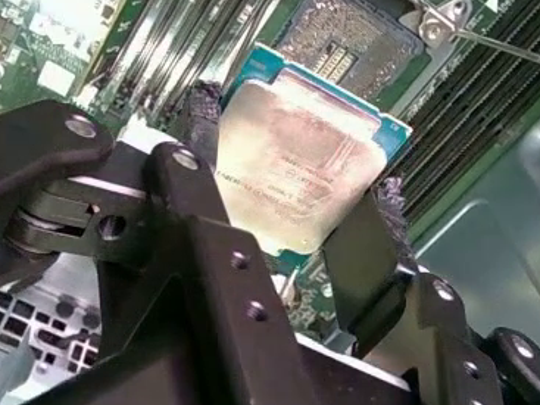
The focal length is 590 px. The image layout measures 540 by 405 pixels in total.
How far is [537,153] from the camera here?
0.258m

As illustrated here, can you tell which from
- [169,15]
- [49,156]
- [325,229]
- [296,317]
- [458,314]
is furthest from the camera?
[296,317]

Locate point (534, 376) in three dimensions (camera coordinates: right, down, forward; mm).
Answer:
(48, 31, 106)

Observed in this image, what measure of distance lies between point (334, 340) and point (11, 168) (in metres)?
0.257

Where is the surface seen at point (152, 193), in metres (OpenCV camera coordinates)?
(-0.021, -0.002, 0.103)

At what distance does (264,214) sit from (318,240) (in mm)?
18

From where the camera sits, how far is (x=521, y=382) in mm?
106

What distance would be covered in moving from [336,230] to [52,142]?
85 millimetres

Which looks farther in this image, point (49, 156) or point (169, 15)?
point (169, 15)

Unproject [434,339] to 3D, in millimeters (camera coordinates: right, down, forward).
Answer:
(28, 23, 100)

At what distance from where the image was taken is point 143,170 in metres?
0.110

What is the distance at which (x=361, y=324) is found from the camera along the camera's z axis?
13.2 cm

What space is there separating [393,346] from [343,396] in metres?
0.032

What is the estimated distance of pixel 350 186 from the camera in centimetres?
15.0

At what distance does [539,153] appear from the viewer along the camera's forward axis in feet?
0.844

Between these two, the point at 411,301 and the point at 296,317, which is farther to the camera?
the point at 296,317

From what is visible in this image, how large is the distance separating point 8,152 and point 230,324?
0.142ft

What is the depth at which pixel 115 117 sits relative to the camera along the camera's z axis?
0.809 feet

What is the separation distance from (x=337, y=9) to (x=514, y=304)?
13.2 centimetres

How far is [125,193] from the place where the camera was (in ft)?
0.330

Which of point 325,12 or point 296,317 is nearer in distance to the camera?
point 325,12

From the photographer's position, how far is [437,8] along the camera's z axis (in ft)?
0.761

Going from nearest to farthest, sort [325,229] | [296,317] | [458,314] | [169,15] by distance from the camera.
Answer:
[458,314], [325,229], [169,15], [296,317]
